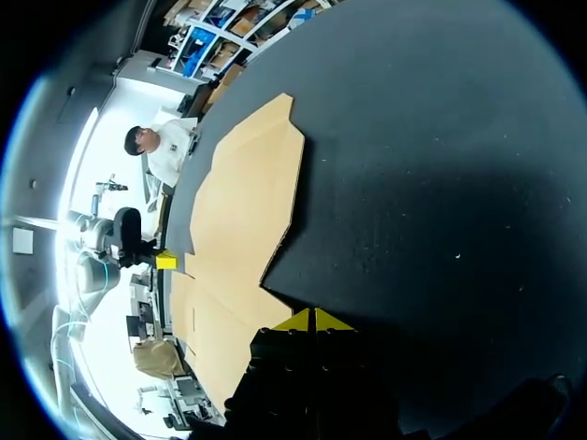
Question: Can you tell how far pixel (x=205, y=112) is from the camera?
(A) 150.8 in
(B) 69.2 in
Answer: (B)

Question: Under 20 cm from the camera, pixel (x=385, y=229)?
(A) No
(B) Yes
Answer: (B)

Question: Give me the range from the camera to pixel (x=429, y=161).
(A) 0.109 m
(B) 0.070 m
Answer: (B)

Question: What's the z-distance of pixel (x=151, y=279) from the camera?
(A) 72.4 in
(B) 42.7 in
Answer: (B)

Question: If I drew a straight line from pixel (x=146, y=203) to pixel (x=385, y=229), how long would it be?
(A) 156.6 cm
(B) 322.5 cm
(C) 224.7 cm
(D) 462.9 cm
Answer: (B)

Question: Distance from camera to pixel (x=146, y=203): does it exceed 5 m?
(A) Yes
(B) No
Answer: (B)

